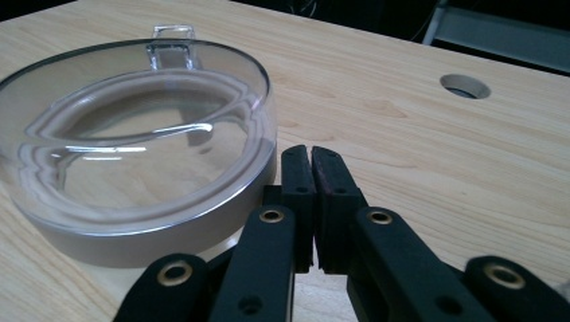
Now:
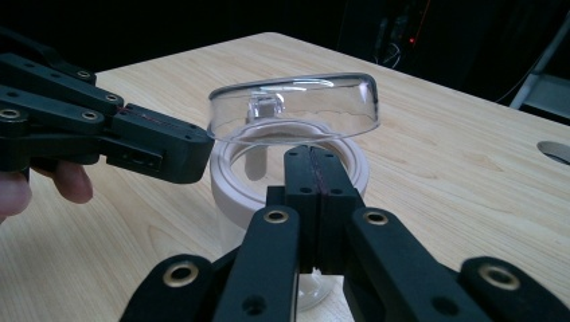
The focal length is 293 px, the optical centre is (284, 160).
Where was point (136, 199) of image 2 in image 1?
out of view
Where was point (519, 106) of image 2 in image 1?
[431, 42]
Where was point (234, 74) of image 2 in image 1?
[83, 41]
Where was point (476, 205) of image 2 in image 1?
[378, 166]
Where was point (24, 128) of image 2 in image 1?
out of view
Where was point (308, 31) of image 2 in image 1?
out of view
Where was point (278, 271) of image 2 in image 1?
on the gripper
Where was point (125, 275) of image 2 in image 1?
out of view
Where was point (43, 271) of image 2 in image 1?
out of view
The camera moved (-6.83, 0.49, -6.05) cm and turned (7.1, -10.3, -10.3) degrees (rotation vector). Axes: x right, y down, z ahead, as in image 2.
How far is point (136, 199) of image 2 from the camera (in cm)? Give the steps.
Same point in image 1: out of view, so can't triangulate
Estimated depth ≈ 24.3 cm
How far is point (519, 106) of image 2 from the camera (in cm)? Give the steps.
Same point in image 1: (431, 42)
Lens distortion: small
Corrected for the turn = (431, 42) rotated by (-7.1, 10.3, 10.3) degrees = (515, 106)
Parallax in x = 515 − 519 = -4 px, too small to triangulate
Estimated depth ≈ 133.2 cm
